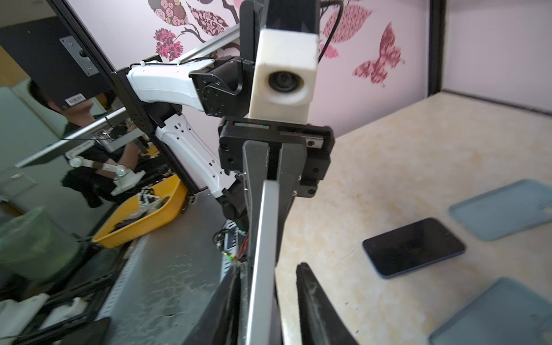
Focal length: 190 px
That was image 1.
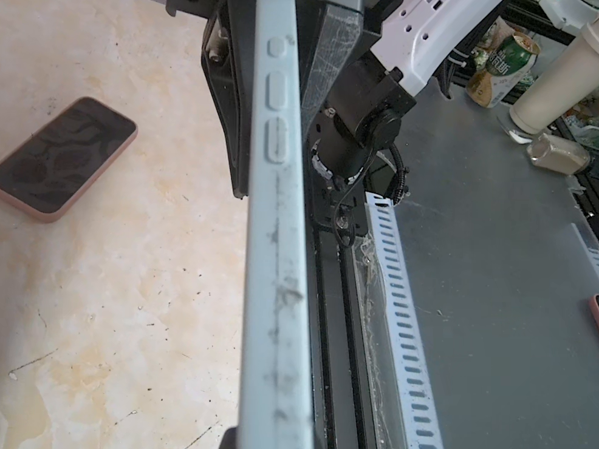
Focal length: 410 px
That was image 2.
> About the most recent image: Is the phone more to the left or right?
left
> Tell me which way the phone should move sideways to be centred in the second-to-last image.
left
